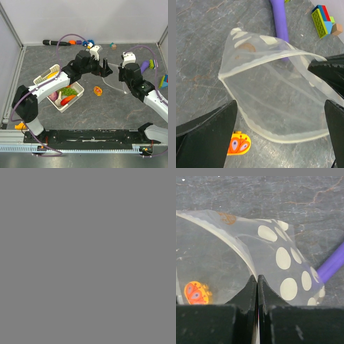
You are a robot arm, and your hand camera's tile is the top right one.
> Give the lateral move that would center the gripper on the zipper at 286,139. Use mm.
Right 11 mm.
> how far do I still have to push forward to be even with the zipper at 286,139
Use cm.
About 5.0 cm.
